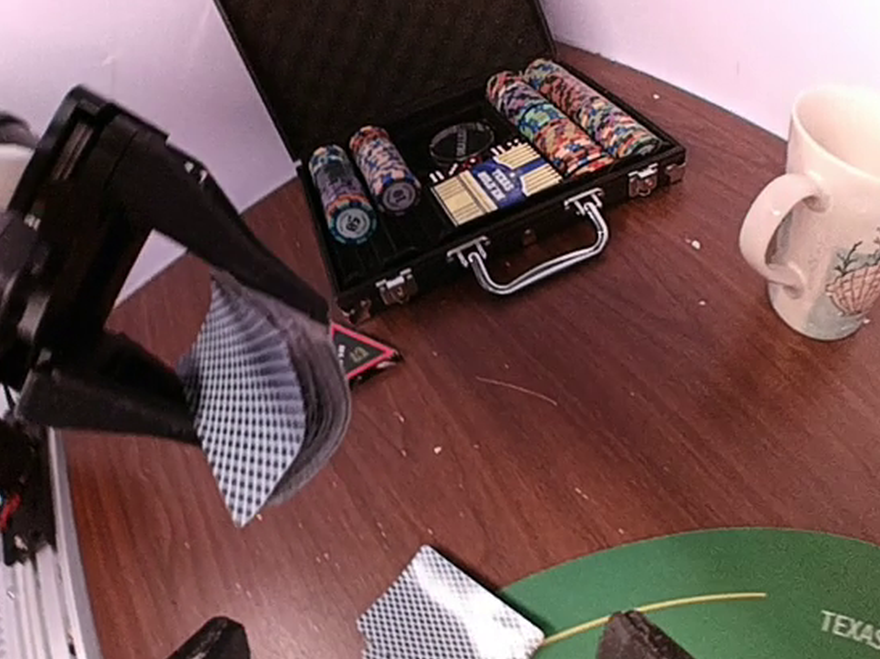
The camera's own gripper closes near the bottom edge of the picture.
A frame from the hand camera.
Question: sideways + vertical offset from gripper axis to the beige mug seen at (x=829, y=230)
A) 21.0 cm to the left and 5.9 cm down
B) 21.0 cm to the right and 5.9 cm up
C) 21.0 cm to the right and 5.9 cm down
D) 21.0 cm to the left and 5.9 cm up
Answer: B

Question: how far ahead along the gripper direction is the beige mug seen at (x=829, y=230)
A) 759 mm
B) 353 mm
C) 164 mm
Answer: C

